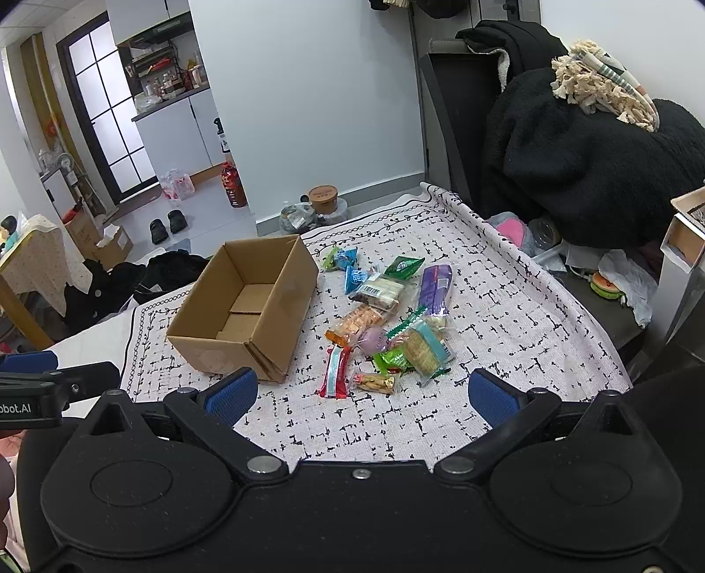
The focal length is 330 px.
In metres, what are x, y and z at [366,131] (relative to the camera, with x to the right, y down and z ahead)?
(0.021, -0.739, 1.415)

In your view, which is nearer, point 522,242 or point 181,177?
point 522,242

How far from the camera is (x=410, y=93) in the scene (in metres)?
1.34

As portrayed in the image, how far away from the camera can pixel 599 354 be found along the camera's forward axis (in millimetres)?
300

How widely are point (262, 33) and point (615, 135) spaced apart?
1296mm

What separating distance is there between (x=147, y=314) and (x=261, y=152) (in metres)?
1.02

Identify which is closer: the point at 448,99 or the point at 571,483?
the point at 571,483

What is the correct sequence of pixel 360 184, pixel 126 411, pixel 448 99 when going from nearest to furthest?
pixel 126 411 → pixel 448 99 → pixel 360 184

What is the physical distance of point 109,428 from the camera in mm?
65

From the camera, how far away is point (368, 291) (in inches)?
17.51

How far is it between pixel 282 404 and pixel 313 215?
1148 millimetres

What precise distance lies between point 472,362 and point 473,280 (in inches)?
5.56

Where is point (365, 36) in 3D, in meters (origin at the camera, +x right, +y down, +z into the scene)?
(0.013, -1.084, 1.106)

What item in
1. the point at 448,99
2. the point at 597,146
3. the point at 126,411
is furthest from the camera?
the point at 448,99

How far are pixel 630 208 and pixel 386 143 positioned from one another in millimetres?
1327

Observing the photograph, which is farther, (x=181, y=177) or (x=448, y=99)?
(x=181, y=177)

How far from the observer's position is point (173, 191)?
2086mm

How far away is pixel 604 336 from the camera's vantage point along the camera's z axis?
1.176 feet

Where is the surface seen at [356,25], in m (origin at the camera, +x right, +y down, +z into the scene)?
(-0.024, -1.115, 1.060)

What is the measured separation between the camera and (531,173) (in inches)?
16.20

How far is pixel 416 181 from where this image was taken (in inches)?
65.09

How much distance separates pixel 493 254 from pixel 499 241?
0.124ft

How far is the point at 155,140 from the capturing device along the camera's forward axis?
1.99m
